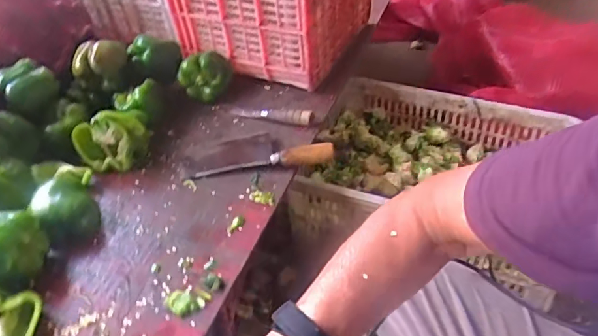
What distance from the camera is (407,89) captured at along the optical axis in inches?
40.28

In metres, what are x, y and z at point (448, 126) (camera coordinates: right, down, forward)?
(0.331, -0.092, 1.041)

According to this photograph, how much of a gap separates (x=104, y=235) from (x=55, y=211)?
7.6cm

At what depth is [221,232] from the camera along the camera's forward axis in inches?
27.33

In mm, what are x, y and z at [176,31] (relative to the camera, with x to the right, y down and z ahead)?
(-249, -277, 983)

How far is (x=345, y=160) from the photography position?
1.00m

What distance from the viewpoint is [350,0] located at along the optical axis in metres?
1.02

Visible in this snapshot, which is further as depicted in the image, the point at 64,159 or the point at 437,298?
the point at 64,159

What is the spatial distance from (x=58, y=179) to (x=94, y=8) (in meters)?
0.49

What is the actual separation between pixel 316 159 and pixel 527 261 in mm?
455

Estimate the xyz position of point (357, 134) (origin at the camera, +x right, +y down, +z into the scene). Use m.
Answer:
(0.126, -0.072, 1.023)

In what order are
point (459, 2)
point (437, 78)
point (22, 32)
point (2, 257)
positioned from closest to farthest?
point (2, 257) < point (22, 32) < point (459, 2) < point (437, 78)

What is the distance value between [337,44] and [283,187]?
0.37m

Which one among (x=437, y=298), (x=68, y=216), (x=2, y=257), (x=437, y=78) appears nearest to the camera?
(x=437, y=298)

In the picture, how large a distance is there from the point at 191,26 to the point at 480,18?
3.249 ft

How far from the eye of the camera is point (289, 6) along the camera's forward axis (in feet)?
2.77

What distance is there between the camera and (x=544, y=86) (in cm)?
139.4

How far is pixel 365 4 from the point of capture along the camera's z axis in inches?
42.87

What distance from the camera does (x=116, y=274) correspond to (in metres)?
0.65

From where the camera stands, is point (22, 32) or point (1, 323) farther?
point (22, 32)

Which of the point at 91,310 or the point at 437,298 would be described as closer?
the point at 437,298

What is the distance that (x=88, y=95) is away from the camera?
2.888ft

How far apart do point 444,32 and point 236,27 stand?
0.85m
